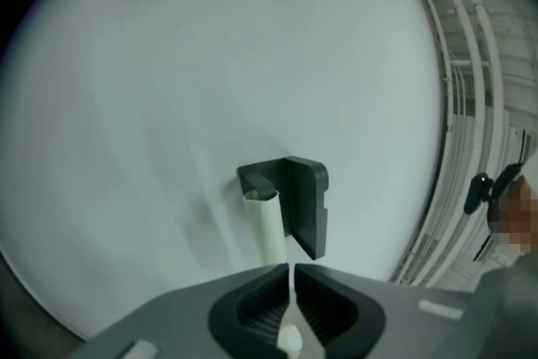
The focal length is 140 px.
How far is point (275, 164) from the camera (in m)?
0.223
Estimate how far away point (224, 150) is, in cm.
18.5
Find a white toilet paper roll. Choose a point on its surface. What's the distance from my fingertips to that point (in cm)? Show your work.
Where the fingertips would meet: at (298, 258), depth ≈ 11.0 cm
White toilet paper roll: at (263, 213), depth ≈ 14.9 cm
Ahead = object depth − fingertip depth = 14.9 − 11.0 = 3.9 cm
Right of the fingertips ≈ -3.5 cm
Down from the fingertips ≈ -3.2 cm
Straight-line distance = √(ahead² + right² + down²) = √(3.9² + (-3.5)² + (-3.2)²) = 6.1 cm
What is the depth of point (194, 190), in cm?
18.0
